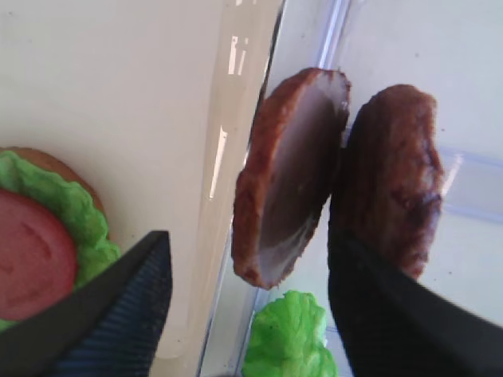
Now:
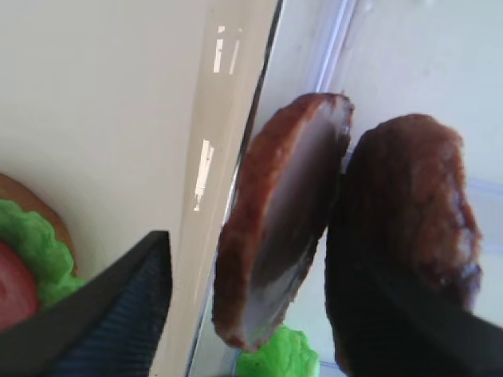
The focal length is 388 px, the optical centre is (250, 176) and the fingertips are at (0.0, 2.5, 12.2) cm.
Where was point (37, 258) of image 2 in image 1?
[76, 224]
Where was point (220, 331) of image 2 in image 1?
[238, 266]
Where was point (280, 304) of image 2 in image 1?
[289, 256]
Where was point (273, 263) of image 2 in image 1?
[282, 213]
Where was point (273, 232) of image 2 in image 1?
[281, 179]
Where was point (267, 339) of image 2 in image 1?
[278, 282]
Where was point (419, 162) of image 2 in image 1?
[397, 119]
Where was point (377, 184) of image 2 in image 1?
[366, 145]
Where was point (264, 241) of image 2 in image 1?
[273, 184]
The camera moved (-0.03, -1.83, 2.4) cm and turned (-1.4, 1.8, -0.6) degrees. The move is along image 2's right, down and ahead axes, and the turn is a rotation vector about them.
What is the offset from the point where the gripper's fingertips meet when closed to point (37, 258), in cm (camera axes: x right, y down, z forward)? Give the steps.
In image 1: (76, 224)
Lens distortion: small
With the camera's turn undone = (76, 224) rotated by (1.4, -1.8, 0.6) degrees = (61, 213)
Disparity in y = 213 − 258 = -45 px
Pixels from centre = 213 − 176 = 37 px
Depth = (focal length × move down − pixels from centre × move ahead) ÷ disparity = (388 × (-1.83) − 37 × 2.4) ÷ (-45) = (-710.04 − 88.8) ÷ (-45) = -798.84 ÷ (-45) = 17.8 cm
Right of the camera = (x − centre x) × depth ÷ focal length = (37 − 250) × 17.8 ÷ 388 = -9.8 cm
Down from the camera = (y − centre y) × depth ÷ focal length = (258 − 176) × 17.8 ÷ 388 = 3.8 cm
From the fingertips = (right, down, depth) − fingertips = (-9.8, 3.8, 17.8) − (0.0, 2.5, 12.2) = (-9.8, 1.3, 5.6) cm
Is that point where the fingertips would close? no
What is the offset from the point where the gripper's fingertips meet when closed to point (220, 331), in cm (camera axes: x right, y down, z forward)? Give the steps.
In image 1: (238, 266)
Lens distortion: small
With the camera's turn undone = (238, 266) rotated by (1.4, -1.8, 0.6) degrees = (225, 256)
Disparity in y = 256 − 331 = -75 px
Pixels from centre = 256 − 176 = 80 px
Depth = (focal length × move down − pixels from centre × move ahead) ÷ disparity = (388 × (-1.83) − 80 × 2.4) ÷ (-75) = (-710.04 − 192) ÷ (-75) = -902.04 ÷ (-75) = 12.0 cm
Right of the camera = (x − centre x) × depth ÷ focal length = (220 − 250) × 12.0 ÷ 388 = -0.9 cm
Down from the camera = (y − centre y) × depth ÷ focal length = (331 − 176) × 12.0 ÷ 388 = 4.8 cm
From the fingertips = (right, down, depth) − fingertips = (-0.9, 4.8, 12.0) − (0.0, 2.5, 12.2) = (-0.9, 2.3, -0.2) cm
Is that point where the fingertips would close? no
